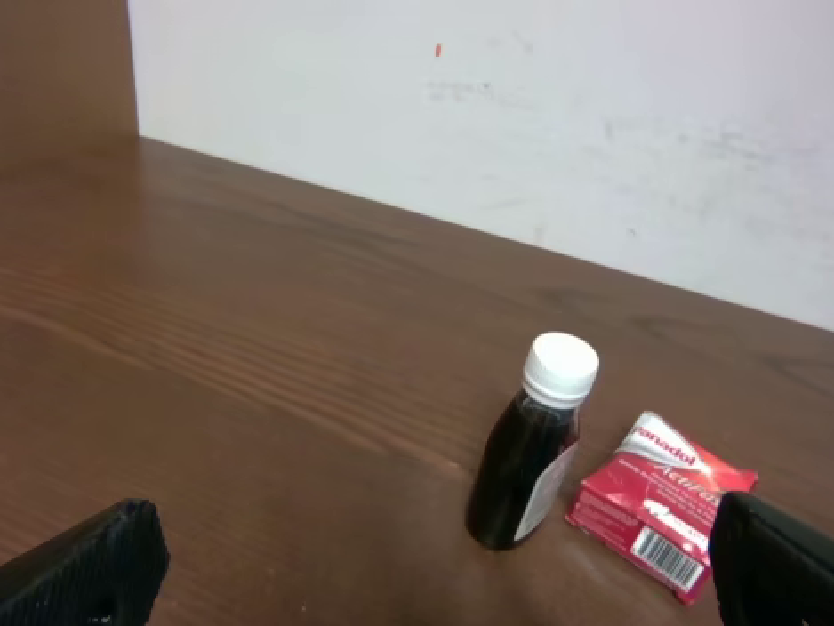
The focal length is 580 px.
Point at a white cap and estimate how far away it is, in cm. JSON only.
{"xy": [559, 372], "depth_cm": 23.9}
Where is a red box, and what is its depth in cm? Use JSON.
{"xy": [646, 504], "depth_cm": 28.6}
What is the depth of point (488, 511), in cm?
28.2
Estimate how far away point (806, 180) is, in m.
0.51
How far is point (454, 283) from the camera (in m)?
0.52
